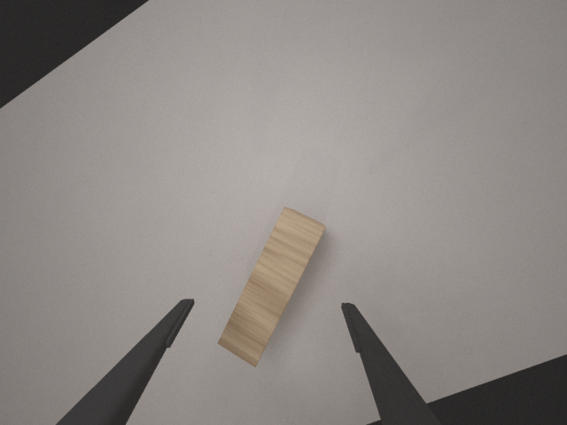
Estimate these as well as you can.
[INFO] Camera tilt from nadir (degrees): 9
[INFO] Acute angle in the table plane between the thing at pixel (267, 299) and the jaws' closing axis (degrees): 65
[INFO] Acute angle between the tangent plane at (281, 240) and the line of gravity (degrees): 90
